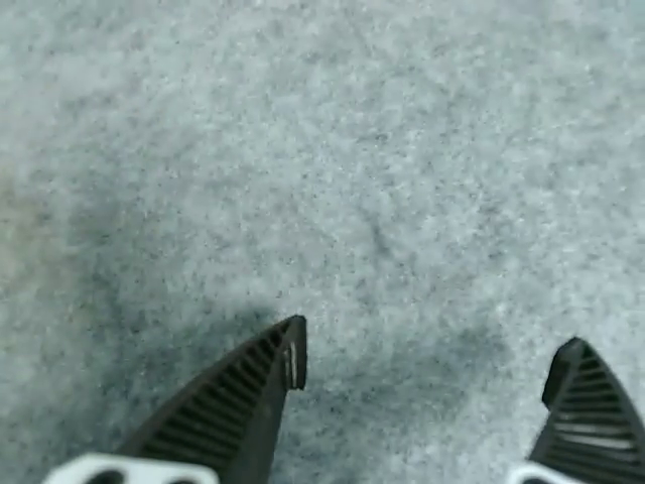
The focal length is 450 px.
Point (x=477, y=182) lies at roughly 0.146 m from the camera.
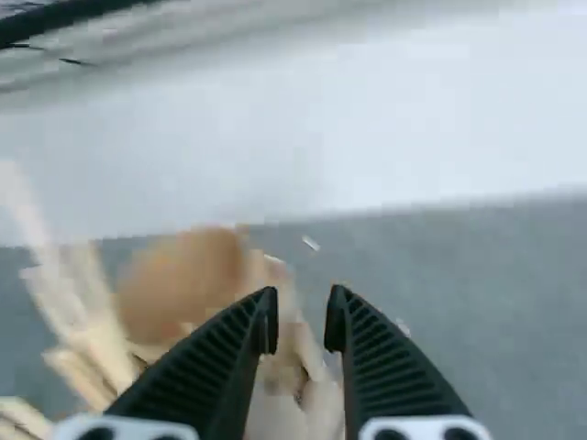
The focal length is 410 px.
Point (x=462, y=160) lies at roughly 0.398 m from the camera.
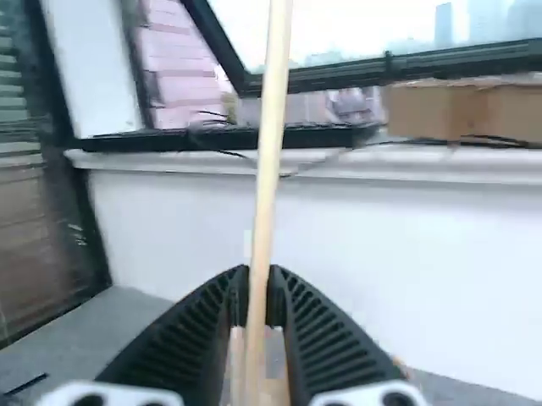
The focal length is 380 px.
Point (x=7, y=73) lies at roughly 0.571 m from the camera.
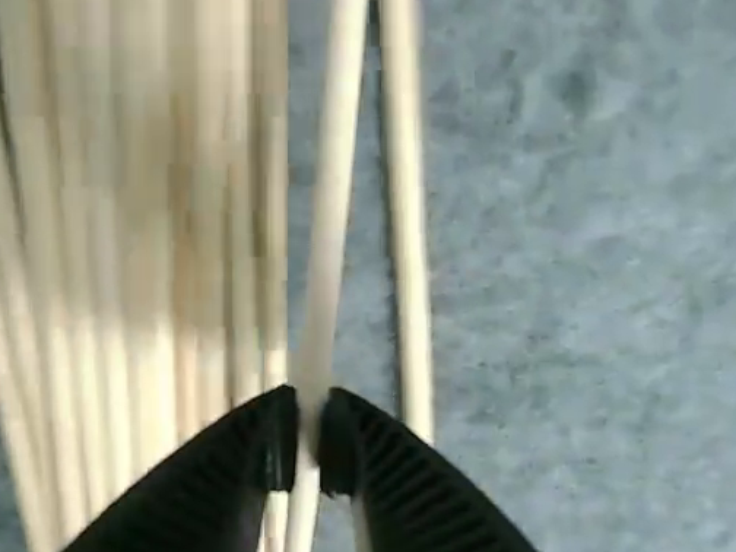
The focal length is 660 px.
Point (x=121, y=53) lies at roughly 0.121 m from the camera.
